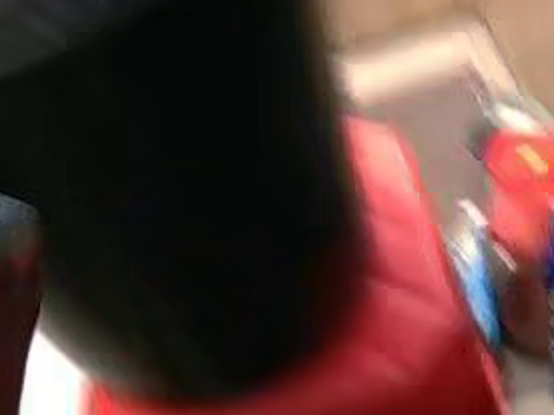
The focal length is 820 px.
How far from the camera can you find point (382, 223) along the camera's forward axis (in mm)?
597

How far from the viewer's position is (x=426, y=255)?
592 mm

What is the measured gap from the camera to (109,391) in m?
0.515

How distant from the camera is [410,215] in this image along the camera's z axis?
0.621 m

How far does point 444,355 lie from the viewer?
0.529 metres

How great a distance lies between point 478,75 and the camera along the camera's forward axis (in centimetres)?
133.5

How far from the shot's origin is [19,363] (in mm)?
83

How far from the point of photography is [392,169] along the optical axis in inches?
26.16
